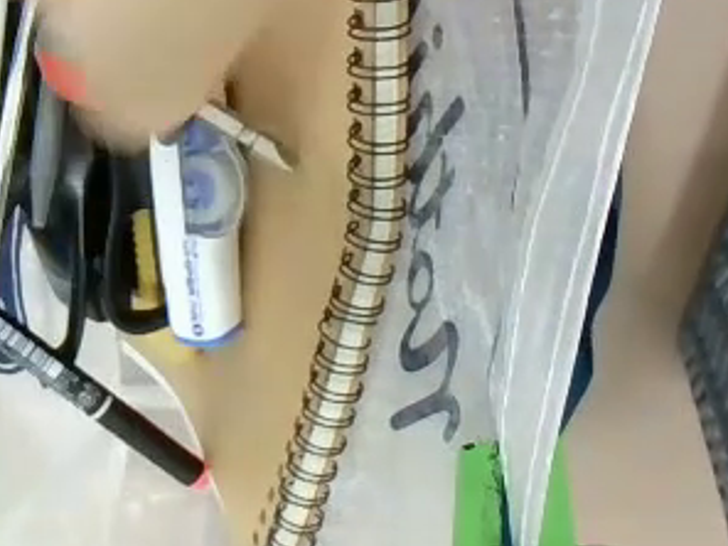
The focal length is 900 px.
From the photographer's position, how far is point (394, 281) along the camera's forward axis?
0.498 feet

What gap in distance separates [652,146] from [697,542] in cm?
16.7

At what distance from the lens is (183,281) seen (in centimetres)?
18.9

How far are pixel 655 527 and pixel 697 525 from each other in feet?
0.058

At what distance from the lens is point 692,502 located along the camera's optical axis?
1.104 feet

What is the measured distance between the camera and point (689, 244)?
0.303 m

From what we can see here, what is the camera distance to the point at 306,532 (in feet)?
0.595

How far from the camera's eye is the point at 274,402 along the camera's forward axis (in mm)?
185

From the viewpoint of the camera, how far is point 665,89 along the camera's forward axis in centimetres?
28.5

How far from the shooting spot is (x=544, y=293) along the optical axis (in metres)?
0.108

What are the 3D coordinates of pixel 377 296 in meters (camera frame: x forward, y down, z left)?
(0.156, 0.004, -0.002)

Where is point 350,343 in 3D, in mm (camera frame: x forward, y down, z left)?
(163, 13, 2)

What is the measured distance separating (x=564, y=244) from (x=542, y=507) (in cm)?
3.4

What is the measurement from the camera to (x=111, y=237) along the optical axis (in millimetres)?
198

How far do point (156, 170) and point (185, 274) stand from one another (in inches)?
0.90

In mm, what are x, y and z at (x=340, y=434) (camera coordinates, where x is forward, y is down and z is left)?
(170, 31, 4)
